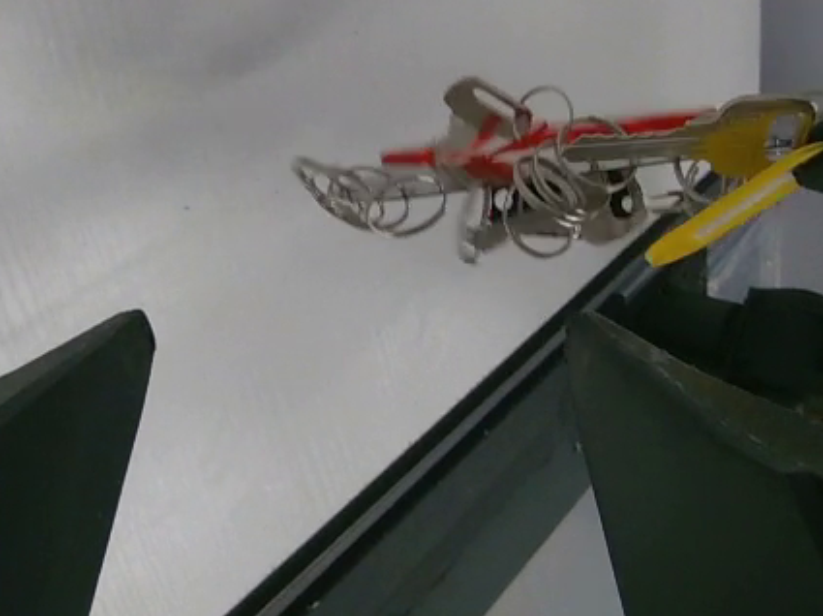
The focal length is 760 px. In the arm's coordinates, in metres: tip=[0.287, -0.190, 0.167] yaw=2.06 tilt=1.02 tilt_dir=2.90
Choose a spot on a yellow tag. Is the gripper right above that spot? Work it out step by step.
Yellow tag: at (773, 184)
Where the gripper would land: (19, 226)
Error right in the picture ≈ 0.086 m
Error up in the picture ≈ 0.025 m
Picture right, in the arm's axes = (cos(yaw), sin(yaw)) = (cos(2.06), sin(2.06)) = (-0.470, 0.883)
Picture up, in the arm's axes = (-sin(yaw), cos(yaw)) = (-0.883, -0.470)
Move = error right × picture right + error up × picture up = 0.086 × (-0.470, 0.883) + 0.025 × (-0.883, -0.470) = (-0.062, 0.064) m
New position = tip + move = (0.287, -0.190) + (-0.062, 0.064) = (0.225, -0.126) m
Distance to move = √((-0.062)² + 0.064²) = 0.089 m
Lined up (within 0.02 m)? 0.089 ≥ 0.02, so no
